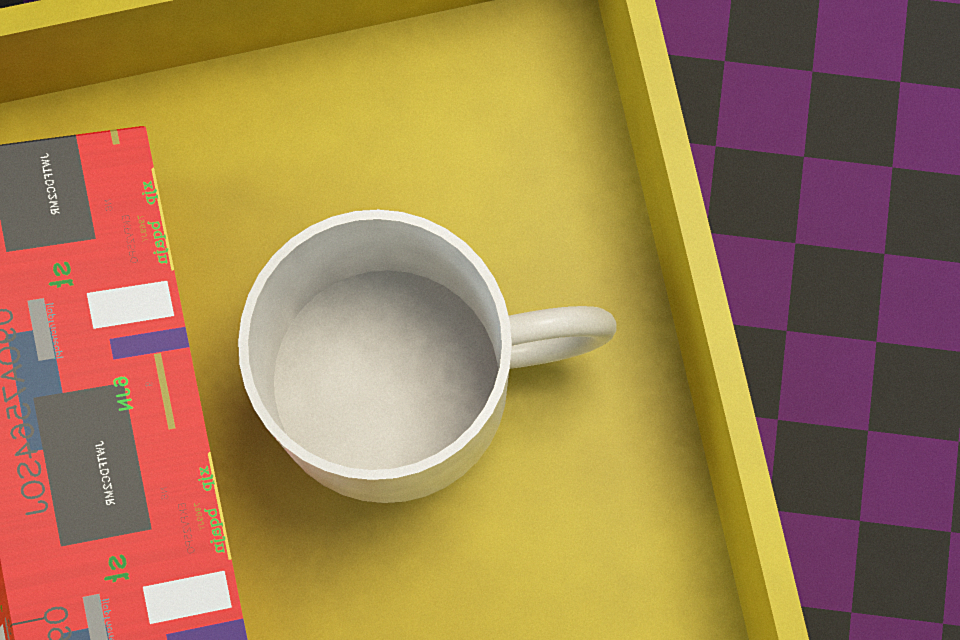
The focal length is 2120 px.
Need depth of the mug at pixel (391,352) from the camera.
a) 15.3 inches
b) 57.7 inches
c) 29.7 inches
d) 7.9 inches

c

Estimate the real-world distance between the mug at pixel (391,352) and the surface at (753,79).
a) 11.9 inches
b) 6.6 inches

b

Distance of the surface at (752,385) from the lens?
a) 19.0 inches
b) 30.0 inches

b

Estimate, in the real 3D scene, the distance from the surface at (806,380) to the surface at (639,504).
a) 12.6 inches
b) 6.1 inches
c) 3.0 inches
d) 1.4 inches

c

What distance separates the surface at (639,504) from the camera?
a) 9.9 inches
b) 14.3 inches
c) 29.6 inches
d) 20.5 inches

c

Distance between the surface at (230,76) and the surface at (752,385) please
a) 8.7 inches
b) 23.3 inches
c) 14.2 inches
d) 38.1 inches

a

